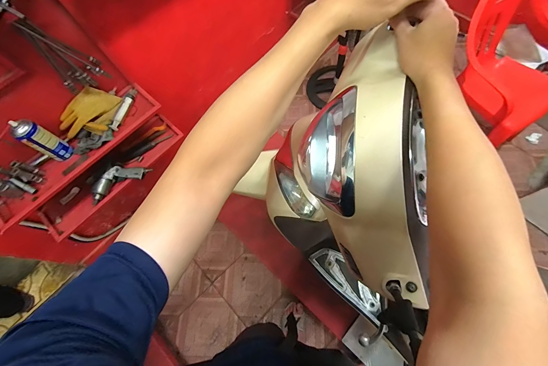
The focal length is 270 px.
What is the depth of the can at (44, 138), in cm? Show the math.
Opposite edges: (8, 121), (72, 156)
Actual span ≈ 22.8 cm
Span in the image = √((72 − 8)² + (156 − 121)²) = 73 px
Distance = focal length × actual span / span in the image = 270 × 22.8 / 73 = 84.3 cm
